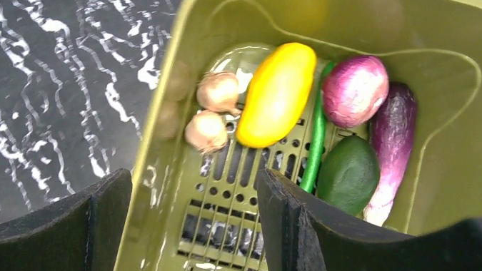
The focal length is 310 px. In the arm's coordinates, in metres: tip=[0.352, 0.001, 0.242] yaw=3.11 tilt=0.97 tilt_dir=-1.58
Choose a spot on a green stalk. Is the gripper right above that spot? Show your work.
Green stalk: pixel (315, 150)
Where the gripper would land: (204, 170)
Gap right in the picture ≈ 0.125 m
Gap up in the picture ≈ 0.022 m
Picture right, in the arm's axes = (cos(yaw), sin(yaw)) = (cos(3.11), sin(3.11)) = (-1.000, 0.032)
Picture up, in the arm's axes = (-sin(yaw), cos(yaw)) = (-0.032, -1.000)
Move = gap right · picture right + gap up · picture up = 0.125 · (-1.000, 0.032) + 0.022 · (-0.032, -1.000) = (-0.126, -0.018) m
New position = tip + move = (0.352, 0.001) + (-0.126, -0.018) = (0.226, -0.017) m
Length of the move = √((-0.126)² + (-0.018)²) = 0.127 m
Lined up (within 0.02 m)? 0.127 ≥ 0.02, so no
